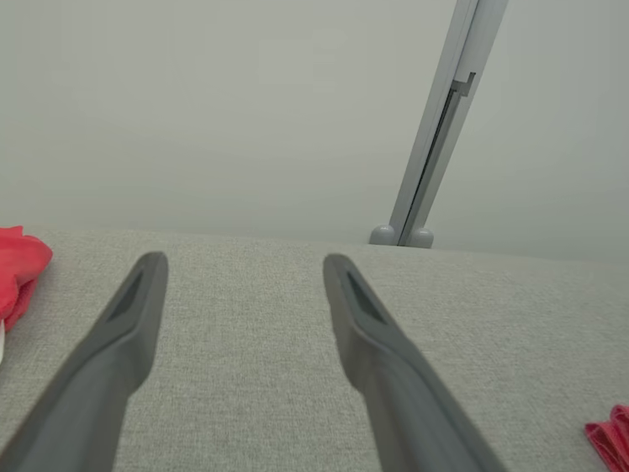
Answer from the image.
**Question:** Estimate how far from the lens point x=4, y=359 is.
**Answer:** 223 millimetres.

**Question:** Estimate how far from the lens point x=371, y=71 is.
**Answer:** 612 millimetres.

**Question:** Estimate how far from the lens point x=252, y=108 is.
**Answer:** 616 millimetres.

**Question:** Estimate how far from the lens point x=557, y=203 is.
**Answer:** 769 millimetres.

**Question:** Estimate how far from the lens point x=599, y=23 is.
**Answer:** 620 millimetres.

